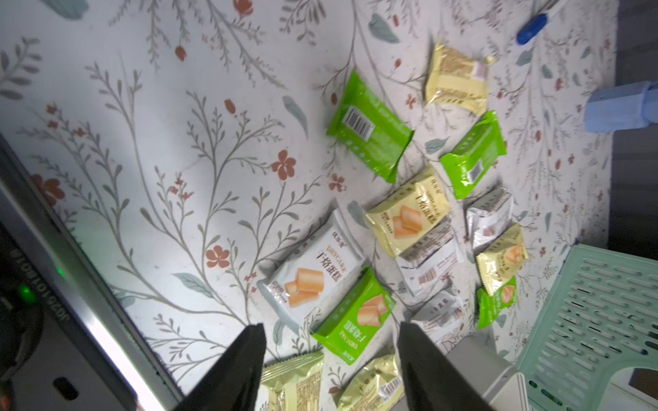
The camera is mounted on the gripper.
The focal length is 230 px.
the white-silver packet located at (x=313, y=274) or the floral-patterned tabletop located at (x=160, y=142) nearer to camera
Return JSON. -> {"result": "floral-patterned tabletop"}
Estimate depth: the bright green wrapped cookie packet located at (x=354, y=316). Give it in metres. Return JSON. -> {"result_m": 0.205}
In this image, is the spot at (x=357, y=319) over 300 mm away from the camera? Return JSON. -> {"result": false}
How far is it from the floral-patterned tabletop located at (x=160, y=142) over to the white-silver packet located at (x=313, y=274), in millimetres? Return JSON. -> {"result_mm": 133}
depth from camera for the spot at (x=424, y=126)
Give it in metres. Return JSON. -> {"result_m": 0.229}
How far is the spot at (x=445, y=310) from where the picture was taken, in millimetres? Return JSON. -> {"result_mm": 257}
